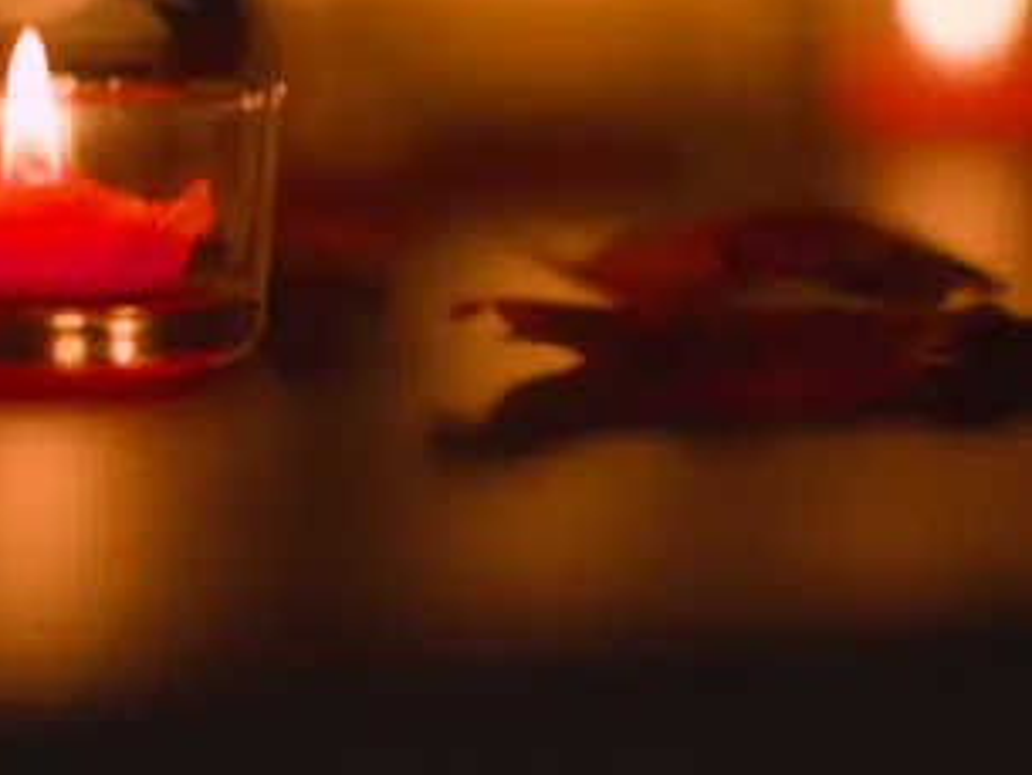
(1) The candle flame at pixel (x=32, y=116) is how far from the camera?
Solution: ~18.6 in
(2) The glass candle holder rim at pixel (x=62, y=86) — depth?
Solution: ~20.4 in
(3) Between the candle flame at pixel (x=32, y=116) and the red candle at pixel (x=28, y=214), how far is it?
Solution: ~0.6 in
